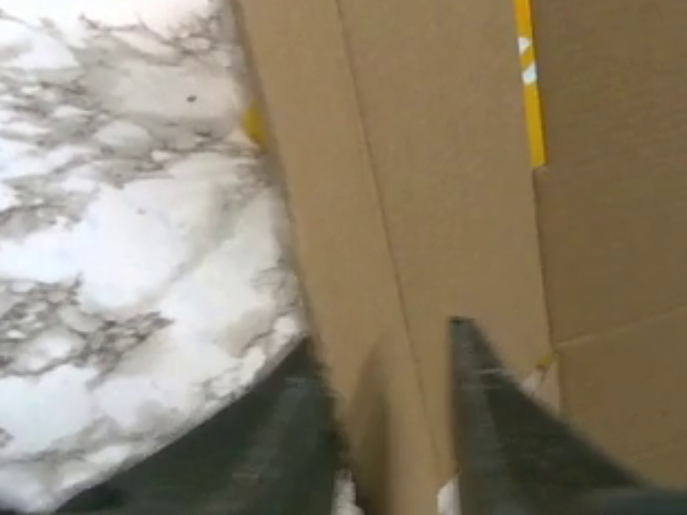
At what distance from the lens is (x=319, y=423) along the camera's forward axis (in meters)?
0.103

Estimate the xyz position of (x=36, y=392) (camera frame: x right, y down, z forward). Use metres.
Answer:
(-0.150, 0.066, 0.445)

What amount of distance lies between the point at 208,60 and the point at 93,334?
11.97 inches

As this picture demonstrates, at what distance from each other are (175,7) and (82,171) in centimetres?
23.5

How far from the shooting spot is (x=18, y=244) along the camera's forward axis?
0.493 m

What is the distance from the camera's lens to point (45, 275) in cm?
49.0

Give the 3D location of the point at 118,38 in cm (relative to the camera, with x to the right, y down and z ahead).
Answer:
(-16.7, -16.4, 65.9)

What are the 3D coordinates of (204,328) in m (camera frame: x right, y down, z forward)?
(-0.082, 0.042, 0.533)

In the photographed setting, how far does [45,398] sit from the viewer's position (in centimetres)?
44.5

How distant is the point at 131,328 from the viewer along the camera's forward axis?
0.501m

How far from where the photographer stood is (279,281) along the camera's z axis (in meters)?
0.596

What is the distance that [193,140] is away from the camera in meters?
0.637

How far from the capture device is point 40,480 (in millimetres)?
418

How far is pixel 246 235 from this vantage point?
0.606 meters

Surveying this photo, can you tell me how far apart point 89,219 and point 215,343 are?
106 mm
